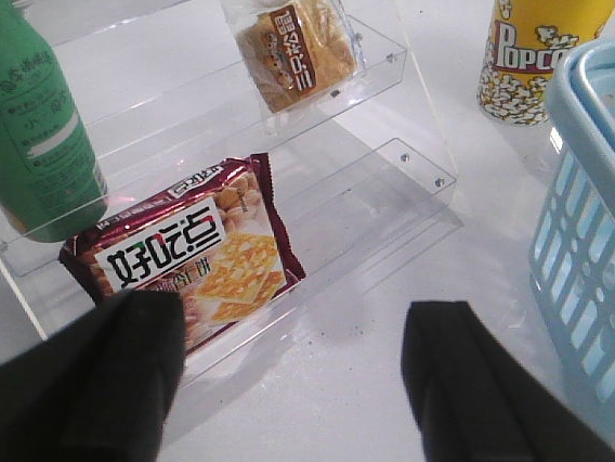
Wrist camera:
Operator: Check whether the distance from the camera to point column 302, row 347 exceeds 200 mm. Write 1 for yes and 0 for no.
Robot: 1
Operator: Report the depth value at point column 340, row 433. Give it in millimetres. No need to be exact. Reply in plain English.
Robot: Around 370 mm.
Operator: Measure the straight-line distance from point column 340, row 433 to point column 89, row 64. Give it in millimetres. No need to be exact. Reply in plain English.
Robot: Around 545 mm.
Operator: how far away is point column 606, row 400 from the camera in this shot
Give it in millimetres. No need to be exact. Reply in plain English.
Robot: Close to 344 mm.
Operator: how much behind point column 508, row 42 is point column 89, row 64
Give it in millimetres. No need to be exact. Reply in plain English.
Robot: About 151 mm further away.
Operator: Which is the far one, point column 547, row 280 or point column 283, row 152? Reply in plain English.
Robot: The more distant is point column 283, row 152.
